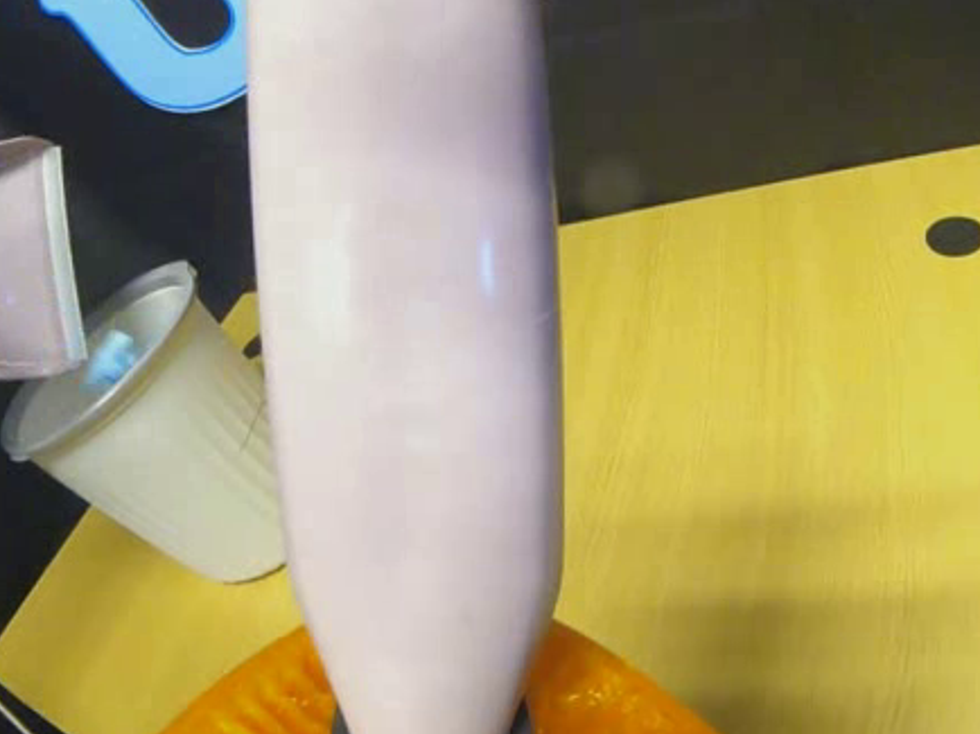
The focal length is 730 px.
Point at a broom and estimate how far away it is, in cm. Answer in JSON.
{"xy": [405, 294], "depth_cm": 7.9}
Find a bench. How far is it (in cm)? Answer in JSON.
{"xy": [879, 497], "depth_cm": 34.2}
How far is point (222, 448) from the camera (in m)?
0.53
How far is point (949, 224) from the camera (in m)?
0.47
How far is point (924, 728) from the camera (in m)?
0.22
